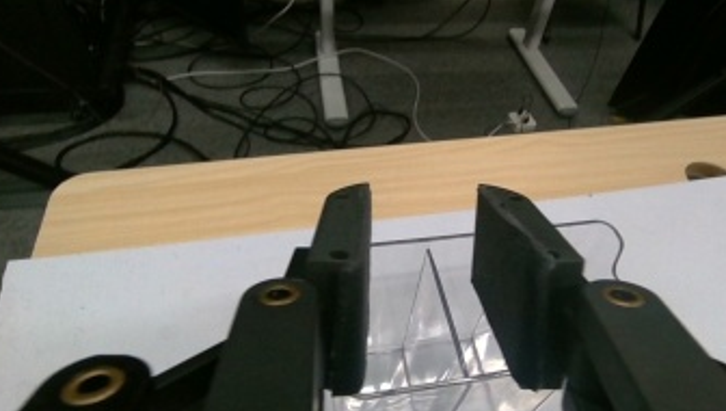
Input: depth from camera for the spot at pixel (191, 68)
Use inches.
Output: About 61.4 inches.
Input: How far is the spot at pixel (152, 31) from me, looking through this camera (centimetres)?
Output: About 169.1 centimetres.
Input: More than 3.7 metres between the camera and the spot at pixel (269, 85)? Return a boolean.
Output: False
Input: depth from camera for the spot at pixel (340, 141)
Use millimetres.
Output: About 1357 millimetres.
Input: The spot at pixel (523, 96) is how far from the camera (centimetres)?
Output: About 154.5 centimetres.
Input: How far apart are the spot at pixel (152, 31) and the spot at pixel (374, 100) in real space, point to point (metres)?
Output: About 0.840 metres.
